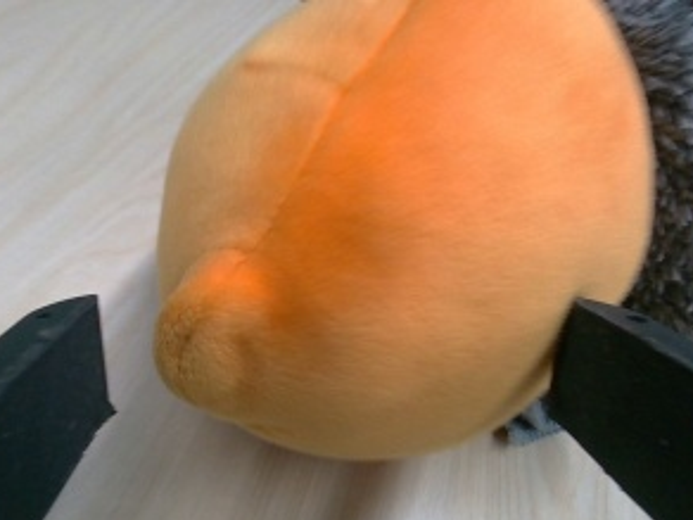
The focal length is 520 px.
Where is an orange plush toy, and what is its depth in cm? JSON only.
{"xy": [409, 214], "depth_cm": 7.7}
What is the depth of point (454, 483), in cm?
16.1
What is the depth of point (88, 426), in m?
0.09
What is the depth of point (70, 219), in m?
0.21
